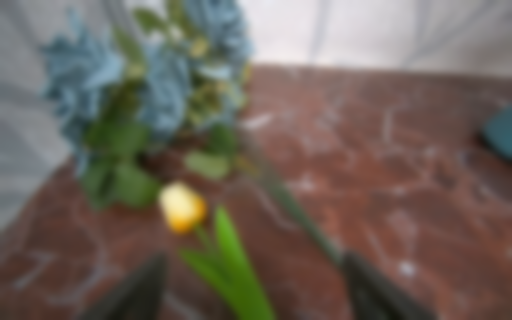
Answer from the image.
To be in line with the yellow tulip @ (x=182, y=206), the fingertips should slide 62 millimeters left.
